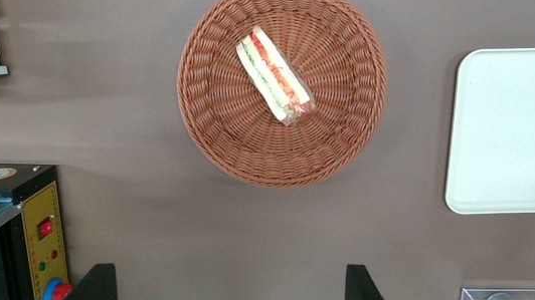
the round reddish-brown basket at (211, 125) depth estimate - 58.9 cm.
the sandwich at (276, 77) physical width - 4.8 cm.
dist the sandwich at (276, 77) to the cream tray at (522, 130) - 41.5 cm.
